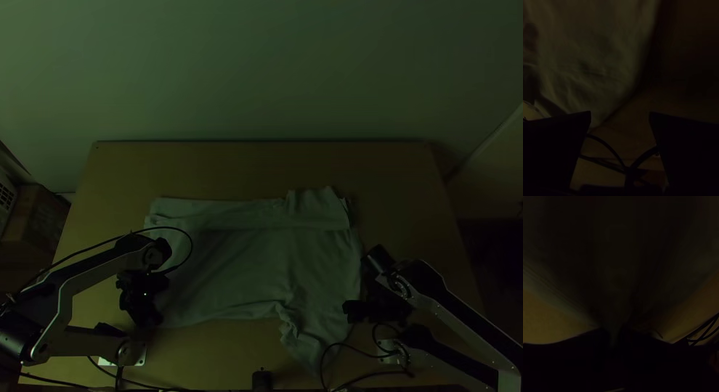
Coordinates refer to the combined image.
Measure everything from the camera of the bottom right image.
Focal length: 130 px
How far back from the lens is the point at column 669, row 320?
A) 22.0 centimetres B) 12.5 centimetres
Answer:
B) 12.5 centimetres
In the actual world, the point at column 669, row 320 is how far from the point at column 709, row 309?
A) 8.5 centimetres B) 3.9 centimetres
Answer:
A) 8.5 centimetres
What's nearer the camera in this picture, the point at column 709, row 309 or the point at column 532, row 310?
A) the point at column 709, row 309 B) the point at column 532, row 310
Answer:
B) the point at column 532, row 310
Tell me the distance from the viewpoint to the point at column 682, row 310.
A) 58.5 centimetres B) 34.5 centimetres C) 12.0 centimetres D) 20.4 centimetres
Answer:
C) 12.0 centimetres
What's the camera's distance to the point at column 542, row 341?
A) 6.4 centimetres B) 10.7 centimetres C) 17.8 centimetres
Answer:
B) 10.7 centimetres
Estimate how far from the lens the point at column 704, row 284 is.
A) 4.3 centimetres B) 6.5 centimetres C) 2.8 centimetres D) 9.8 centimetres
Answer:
D) 9.8 centimetres
